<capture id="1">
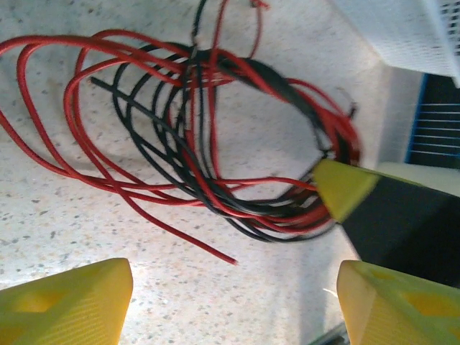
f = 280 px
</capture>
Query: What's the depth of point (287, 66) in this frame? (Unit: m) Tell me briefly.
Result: The distance between the lens and point (287, 66) is 0.28 m.
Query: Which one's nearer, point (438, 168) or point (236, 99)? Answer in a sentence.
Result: Weighing point (438, 168) against point (236, 99) for camera distance, the nearer is point (236, 99).
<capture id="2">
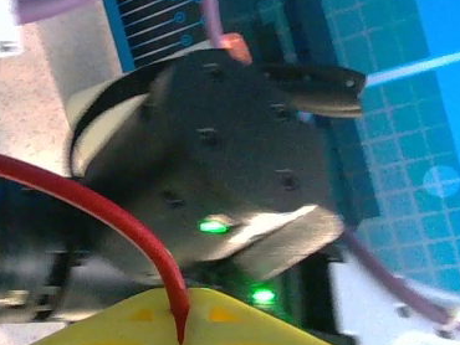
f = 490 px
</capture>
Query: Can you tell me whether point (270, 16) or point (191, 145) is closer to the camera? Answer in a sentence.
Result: Between point (270, 16) and point (191, 145), the one more in the foreground is point (191, 145).
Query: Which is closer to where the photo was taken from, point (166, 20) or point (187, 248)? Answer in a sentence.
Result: For point (166, 20) versus point (187, 248), closer to the camera is point (187, 248).
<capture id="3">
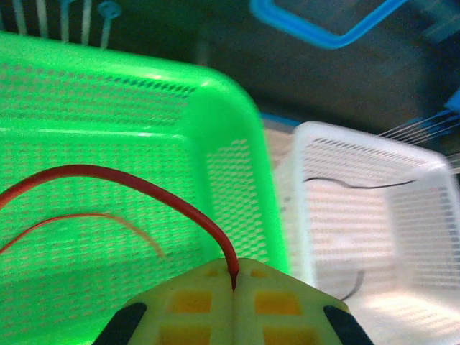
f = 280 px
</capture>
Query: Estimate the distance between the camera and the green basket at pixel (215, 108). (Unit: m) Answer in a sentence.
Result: The range from the camera to the green basket at pixel (215, 108) is 0.30 m.
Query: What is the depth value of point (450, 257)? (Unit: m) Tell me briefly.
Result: The image puts point (450, 257) at a depth of 0.44 m.
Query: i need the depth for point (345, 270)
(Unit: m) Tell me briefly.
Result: Along the camera's viewing axis, point (345, 270) is 0.42 m out.
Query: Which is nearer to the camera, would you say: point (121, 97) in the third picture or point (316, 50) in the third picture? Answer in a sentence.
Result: For point (121, 97) in the third picture versus point (316, 50) in the third picture, closer to the camera is point (121, 97) in the third picture.
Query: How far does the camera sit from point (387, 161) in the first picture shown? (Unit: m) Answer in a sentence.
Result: The camera sees point (387, 161) in the first picture shown at a depth of 0.53 m.
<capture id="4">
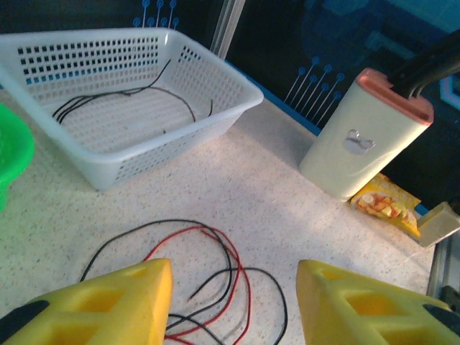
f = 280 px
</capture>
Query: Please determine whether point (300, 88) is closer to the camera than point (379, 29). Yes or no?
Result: no
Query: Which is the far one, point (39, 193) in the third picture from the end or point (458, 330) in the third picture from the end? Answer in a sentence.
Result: Between point (458, 330) in the third picture from the end and point (39, 193) in the third picture from the end, the one that lies farther from the camera is point (458, 330) in the third picture from the end.
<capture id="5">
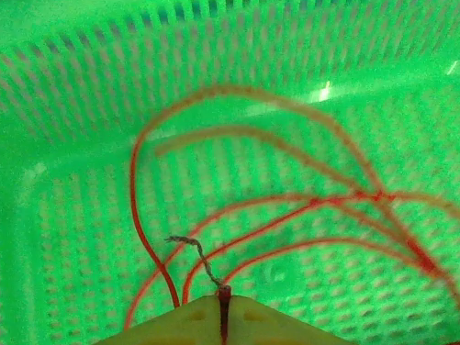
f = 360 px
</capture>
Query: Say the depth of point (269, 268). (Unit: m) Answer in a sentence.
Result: Seen from the camera, point (269, 268) lies at a depth of 0.20 m.
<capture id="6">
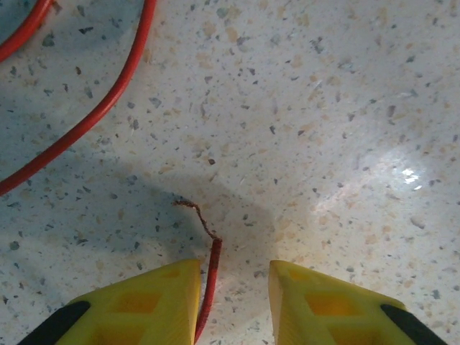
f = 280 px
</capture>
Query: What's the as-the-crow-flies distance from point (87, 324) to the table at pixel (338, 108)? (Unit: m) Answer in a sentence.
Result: Going straight from point (87, 324) to the table at pixel (338, 108) covers 0.09 m.
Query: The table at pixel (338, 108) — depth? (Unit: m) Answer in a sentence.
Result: The table at pixel (338, 108) appears at a camera distance of 0.09 m.
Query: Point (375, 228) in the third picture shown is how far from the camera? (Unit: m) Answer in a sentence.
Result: The distance between the lens and point (375, 228) in the third picture shown is 0.48 m.
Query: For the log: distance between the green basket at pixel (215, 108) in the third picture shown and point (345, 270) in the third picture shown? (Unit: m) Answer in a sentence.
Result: The actual distance between the green basket at pixel (215, 108) in the third picture shown and point (345, 270) in the third picture shown is close to 0.32 m.
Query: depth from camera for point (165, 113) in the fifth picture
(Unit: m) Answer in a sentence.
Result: The image puts point (165, 113) in the fifth picture at a depth of 0.21 m.
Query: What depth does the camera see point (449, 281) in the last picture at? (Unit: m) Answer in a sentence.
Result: The distance between the lens and point (449, 281) in the last picture is 0.10 m.
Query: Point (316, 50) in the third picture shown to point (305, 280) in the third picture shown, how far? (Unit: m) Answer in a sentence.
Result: A straight line from point (316, 50) in the third picture shown to point (305, 280) in the third picture shown would be 0.25 m long.
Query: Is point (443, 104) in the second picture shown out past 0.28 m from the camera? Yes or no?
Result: yes
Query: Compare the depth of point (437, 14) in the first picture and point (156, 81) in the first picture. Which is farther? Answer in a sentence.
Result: Of point (437, 14) in the first picture and point (156, 81) in the first picture, the more distant from the viewpoint is point (437, 14) in the first picture.
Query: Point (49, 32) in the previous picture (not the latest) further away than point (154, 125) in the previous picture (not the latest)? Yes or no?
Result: no
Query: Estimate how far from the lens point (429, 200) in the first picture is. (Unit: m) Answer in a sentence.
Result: From where the picture was taken, point (429, 200) in the first picture is about 0.15 m away.
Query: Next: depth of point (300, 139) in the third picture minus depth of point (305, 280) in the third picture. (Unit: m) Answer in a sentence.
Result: The depth of point (300, 139) in the third picture minus the depth of point (305, 280) in the third picture comes out to 0.05 m.
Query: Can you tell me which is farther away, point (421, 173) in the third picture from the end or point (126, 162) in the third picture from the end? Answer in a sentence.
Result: As for point (421, 173) in the third picture from the end and point (126, 162) in the third picture from the end, the farther away is point (421, 173) in the third picture from the end.
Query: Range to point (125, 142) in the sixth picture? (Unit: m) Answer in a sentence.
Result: The z-distance from the camera to point (125, 142) in the sixth picture is 0.09 m.
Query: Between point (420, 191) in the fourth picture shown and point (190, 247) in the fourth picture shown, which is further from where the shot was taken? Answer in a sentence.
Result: For point (190, 247) in the fourth picture shown versus point (420, 191) in the fourth picture shown, the deeper object is point (420, 191) in the fourth picture shown.
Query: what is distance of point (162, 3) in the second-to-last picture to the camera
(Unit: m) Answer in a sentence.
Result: The camera is separated from point (162, 3) in the second-to-last picture by 0.15 m.
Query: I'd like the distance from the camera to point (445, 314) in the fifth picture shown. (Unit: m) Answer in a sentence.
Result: Looking through the camera, point (445, 314) in the fifth picture shown is about 0.19 m away.
